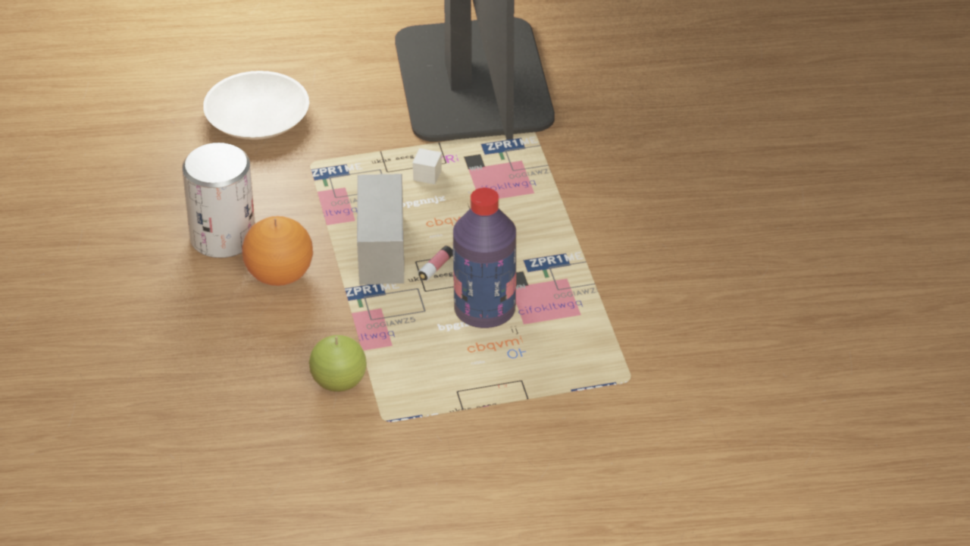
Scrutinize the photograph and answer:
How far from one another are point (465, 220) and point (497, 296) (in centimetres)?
9.5

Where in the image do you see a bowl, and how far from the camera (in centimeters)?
(256, 105), 294.7 centimeters

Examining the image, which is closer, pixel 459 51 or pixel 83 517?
pixel 83 517

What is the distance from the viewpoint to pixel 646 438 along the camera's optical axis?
254.6cm

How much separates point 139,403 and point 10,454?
143 mm

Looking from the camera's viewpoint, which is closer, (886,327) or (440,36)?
(886,327)

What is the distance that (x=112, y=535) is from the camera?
2.450m

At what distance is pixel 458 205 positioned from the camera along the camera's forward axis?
9.239 ft

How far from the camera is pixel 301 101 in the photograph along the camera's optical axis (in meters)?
2.931

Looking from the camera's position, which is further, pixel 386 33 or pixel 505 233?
pixel 386 33

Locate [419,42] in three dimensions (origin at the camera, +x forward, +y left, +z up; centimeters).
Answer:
(302.7, 8.0, 28.1)

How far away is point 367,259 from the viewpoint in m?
2.693

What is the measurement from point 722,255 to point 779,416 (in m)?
0.254

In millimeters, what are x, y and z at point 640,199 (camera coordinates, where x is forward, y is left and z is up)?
(2824, -177, 83)

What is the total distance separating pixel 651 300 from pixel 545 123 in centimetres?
31.4

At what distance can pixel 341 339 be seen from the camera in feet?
8.456

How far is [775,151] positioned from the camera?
2.888 meters

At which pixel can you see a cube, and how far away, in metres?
(427, 166), 2.829 metres

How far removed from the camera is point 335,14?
308.8 centimetres
